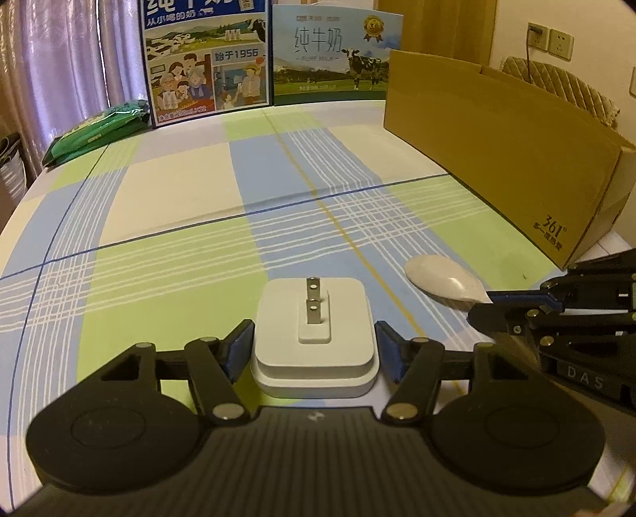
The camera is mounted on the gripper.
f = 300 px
Let me know the depth of the white plug adapter located at 313,338. [cm] Answer: 12.7
Let me know the depth of the surface at 454,197. [cm] Answer: 29.1
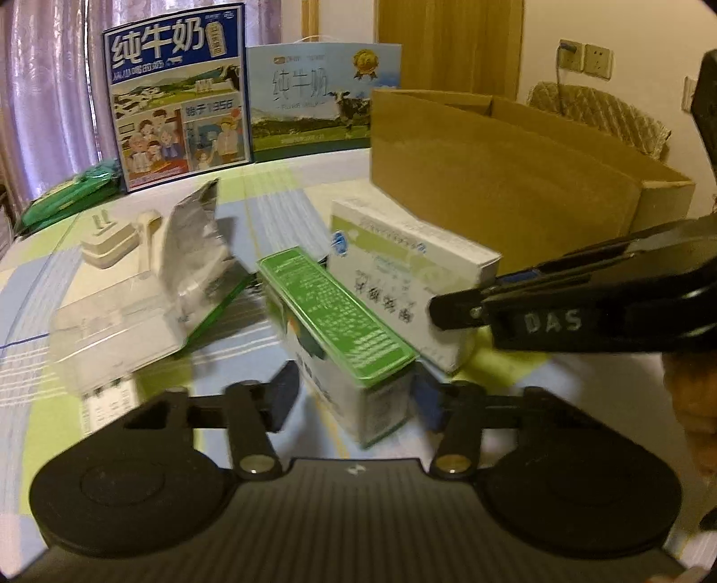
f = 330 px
Let me know the depth of the white plug located at 105,247. [cm] Answer: 27.5
Let me know the depth of the green box located at 340,323. [cm] Answer: 15.1
